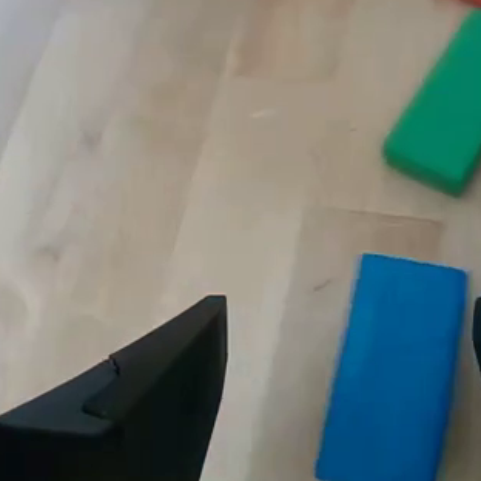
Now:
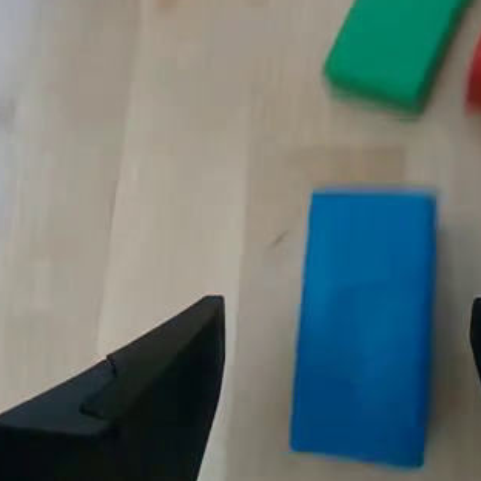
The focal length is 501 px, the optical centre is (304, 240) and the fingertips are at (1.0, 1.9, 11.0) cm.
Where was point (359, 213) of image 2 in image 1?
[403, 280]
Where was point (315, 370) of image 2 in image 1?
[345, 413]
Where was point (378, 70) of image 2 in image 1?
[430, 154]
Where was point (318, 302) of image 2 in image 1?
[355, 355]
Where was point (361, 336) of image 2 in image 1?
[391, 389]
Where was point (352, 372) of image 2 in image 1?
[380, 419]
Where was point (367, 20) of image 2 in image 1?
[426, 110]
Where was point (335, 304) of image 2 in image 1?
[372, 356]
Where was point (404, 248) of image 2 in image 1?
[438, 317]
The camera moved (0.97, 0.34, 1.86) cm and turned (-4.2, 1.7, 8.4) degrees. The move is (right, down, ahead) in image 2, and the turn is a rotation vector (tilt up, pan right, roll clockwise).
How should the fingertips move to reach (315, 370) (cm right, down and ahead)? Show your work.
Match in image 1: (345, 413)
Lens distortion: small
Without the rotation = (345, 413) rotated by (4.2, -1.7, -8.4) degrees = (351, 366)
Parallax in x = 351 − 315 = 36 px
Pixels from centre = 351 − 304 = 47 px
Depth = (focal length × move right − pixels from centre × move ahead) ÷ parallax = (501 × 0.97 − 47 × 1.86) ÷ 36 = (485.97 − 87.42) ÷ 36 = 398.55 ÷ 36 = 11.1 cm
Right of the camera = (x − centre x) × depth ÷ focal length = (315 − 304) × 11.1 ÷ 501 = 0.2 cm
Down from the camera = (y − centre y) × depth ÷ focal length = (370 − 240) × 11.1 ÷ 501 = 2.9 cm
Offset = (right, down, depth) − fingertips = (0.2, 2.9, 11.1) − (1.0, 1.9, 11.0) = (-0.8, 1.0, 0.1) cm
Between the fingers? yes
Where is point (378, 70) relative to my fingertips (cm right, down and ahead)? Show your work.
Match in image 1: (430, 154)
Lens distortion: small
Without the rotation = (430, 154) rotated by (4.2, -1.7, -8.4) degrees = (400, 100)
Parallax in y = 100 − 70 = 30 px
Pixels from centre = 100 − 240 = -140 px
Depth = (focal length × move down − pixels from centre × move ahead) ÷ parallax = (501 × 0.34 − (-140) × 1.86) ÷ 30 = (170.34 − (-260.4)) ÷ 30 = 430.74 ÷ 30 = 14.4 cm
Right of the camera = (x − centre x) × depth ÷ focal length = (378 − 304) × 14.4 ÷ 501 = 2.1 cm
Down from the camera = (y − centre y) × depth ÷ focal length = (70 − 240) × 14.4 ÷ 501 = -4.9 cm
Offset = (right, down, depth) − fingertips = (2.1, -4.9, 14.4) − (1.0, 1.9, 11.0) = (1.1, -6.8, 3.4) cm
Between the fingers? no
